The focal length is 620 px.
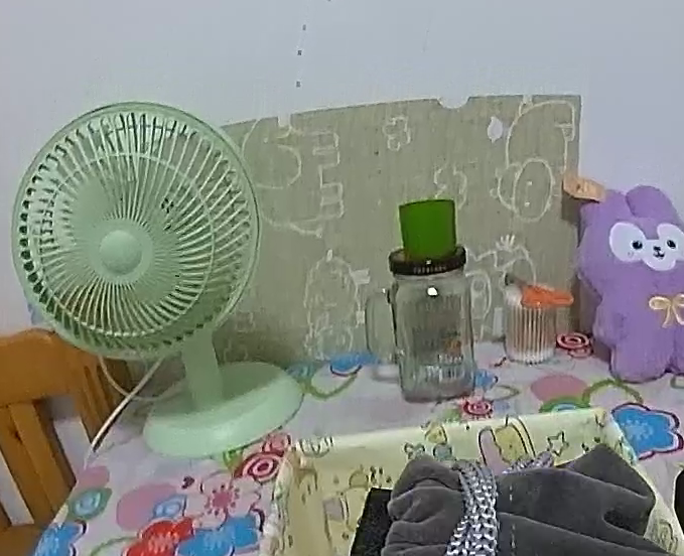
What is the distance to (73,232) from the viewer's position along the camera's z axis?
462mm

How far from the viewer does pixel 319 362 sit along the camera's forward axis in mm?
719

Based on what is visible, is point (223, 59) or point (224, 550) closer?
point (224, 550)

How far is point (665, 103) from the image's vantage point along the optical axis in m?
0.625

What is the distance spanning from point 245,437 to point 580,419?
337 millimetres

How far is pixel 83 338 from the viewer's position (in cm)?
50.9

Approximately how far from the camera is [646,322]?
1.798ft

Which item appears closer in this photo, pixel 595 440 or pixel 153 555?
pixel 595 440

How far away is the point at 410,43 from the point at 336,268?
0.854ft

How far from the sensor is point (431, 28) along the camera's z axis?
0.627 metres

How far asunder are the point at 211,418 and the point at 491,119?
420mm

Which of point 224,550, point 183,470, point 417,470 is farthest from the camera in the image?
point 183,470

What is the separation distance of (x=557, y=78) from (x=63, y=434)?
2.448ft

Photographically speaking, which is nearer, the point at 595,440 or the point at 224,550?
the point at 595,440

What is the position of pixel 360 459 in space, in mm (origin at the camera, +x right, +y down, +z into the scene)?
(9, 105, 351)

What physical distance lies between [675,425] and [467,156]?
1.174 ft

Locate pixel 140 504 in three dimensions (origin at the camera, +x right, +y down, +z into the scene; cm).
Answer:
(-18.5, 18.3, 50.1)

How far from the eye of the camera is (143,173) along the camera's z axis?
0.456 metres

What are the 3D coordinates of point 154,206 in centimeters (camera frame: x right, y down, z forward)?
(-14.5, -5.8, 46.0)

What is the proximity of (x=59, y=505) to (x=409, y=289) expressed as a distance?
58.6 cm

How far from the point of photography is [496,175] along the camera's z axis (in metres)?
0.666

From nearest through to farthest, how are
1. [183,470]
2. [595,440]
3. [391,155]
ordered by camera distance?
[595,440] < [183,470] < [391,155]

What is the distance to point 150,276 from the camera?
18.71 inches
